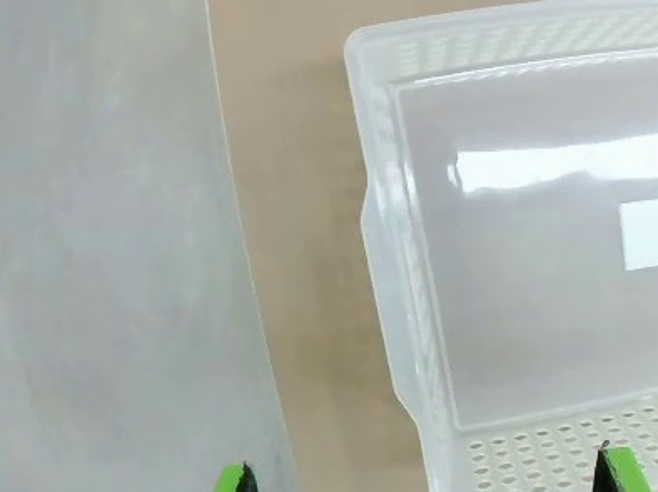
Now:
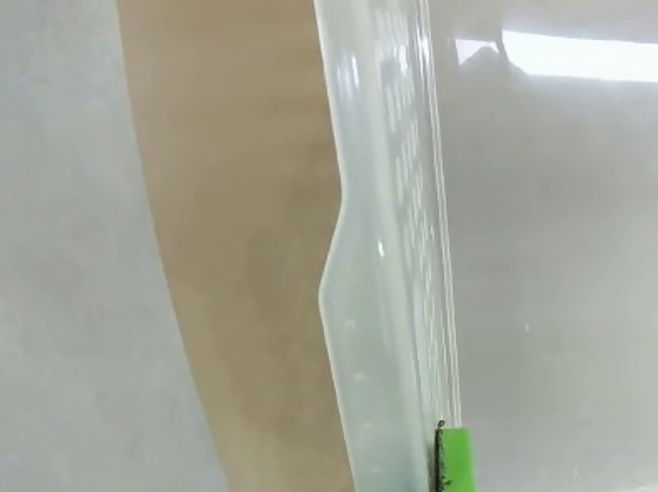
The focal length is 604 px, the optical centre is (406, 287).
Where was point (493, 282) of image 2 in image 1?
[446, 269]
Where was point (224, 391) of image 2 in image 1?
[287, 355]
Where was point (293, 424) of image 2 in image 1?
[331, 375]
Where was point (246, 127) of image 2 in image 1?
[301, 188]
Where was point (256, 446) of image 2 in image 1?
[307, 394]
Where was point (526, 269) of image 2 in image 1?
[464, 259]
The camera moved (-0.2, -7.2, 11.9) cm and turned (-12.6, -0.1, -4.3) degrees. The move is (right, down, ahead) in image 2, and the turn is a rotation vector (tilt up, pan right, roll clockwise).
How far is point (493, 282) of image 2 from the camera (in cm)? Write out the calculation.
Same point in image 1: (446, 269)
Lens distortion: small
Without the rotation = (446, 269) rotated by (12.6, 0.1, 4.3) degrees = (455, 136)
Parallax in y = 136 − 282 = -146 px
Pixels from centre = 136 − 287 = -151 px
Depth = (focal length × move down − pixels from centre × move ahead) ÷ parallax = (604 × (-7.2) − (-151) × 11.9) ÷ (-146) = (-4348.8 − (-1796.9)) ÷ (-146) = -2551.9 ÷ (-146) = 17.5 cm
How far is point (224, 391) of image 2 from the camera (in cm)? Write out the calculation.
Same point in image 1: (287, 355)
Lens distortion: too large to triangulate
Depth by eye ≈ 19.1 cm
